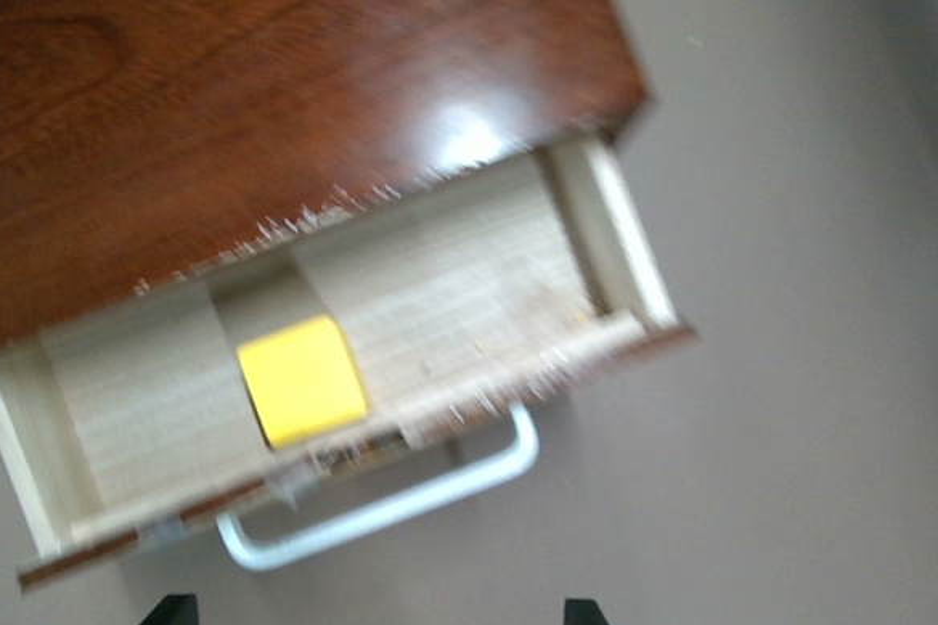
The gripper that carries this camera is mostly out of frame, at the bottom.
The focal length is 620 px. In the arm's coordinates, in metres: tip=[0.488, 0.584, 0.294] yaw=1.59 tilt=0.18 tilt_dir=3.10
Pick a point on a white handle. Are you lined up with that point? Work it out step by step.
White handle: pixel (453, 486)
Going straight down, the gripper lands at: (406, 493)
Error right in the picture ~ 0.026 m
Error up in the picture ~ 0.018 m
Picture right, in the arm's axes = (cos(yaw), sin(yaw)) = (cos(1.59), sin(1.59)) = (-0.019, 1.000)
Picture up, in the arm's axes = (-sin(yaw), cos(yaw)) = (-1.000, -0.019)
Move = error right * picture right + error up * picture up = 0.026 * (-0.019, 1.000) + 0.018 * (-1.000, -0.019) = (-0.018, 0.026) m
Goal = tip + move = (0.488, 0.584) + (-0.018, 0.026) = (0.470, 0.610) m
Length of the move = sqrt((-0.018)**2 + 0.026**2) = 0.032 m
Lined up (within 0.02 m)? 0.032 >= 0.02, so no
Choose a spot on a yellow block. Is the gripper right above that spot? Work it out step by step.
Yellow block: pixel (301, 370)
Going straight down, the gripper lands at: (406, 493)
Error right in the picture ~ -0.048 m
Error up in the picture ~ 0.077 m
Picture right, in the arm's axes = (cos(yaw), sin(yaw)) = (cos(1.59), sin(1.59)) = (-0.019, 1.000)
Picture up, in the arm's axes = (-sin(yaw), cos(yaw)) = (-1.000, -0.019)
Move = error right * picture right + error up * picture up = -0.048 * (-0.019, 1.000) + 0.077 * (-1.000, -0.019) = (-0.076, -0.049) m
Goal = tip + move = (0.488, 0.584) + (-0.076, -0.049) = (0.412, 0.535) m
Length of the move = sqrt((-0.076)**2 + (-0.049)**2) = 0.090 m
Lined up (within 0.02 m)? 0.090 >= 0.02, so no
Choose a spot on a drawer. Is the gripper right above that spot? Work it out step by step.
Drawer: pixel (479, 293)
Going straight down, the gripper lands at: (406, 493)
Error right in the picture ~ 0.044 m
Error up in the picture ~ 0.123 m
Picture right, in the arm's axes = (cos(yaw), sin(yaw)) = (cos(1.59), sin(1.59)) = (-0.019, 1.000)
Picture up, in the arm's axes = (-sin(yaw), cos(yaw)) = (-1.000, -0.019)
Move = error right * picture right + error up * picture up = 0.044 * (-0.019, 1.000) + 0.123 * (-1.000, -0.019) = (-0.124, 0.042) m
Goal = tip + move = (0.488, 0.584) + (-0.124, 0.042) = (0.364, 0.626) m
Length of the move = sqrt((-0.124)**2 + 0.042**2) = 0.131 m
Lined up (within 0.02 m)? 0.131 >= 0.02, so no
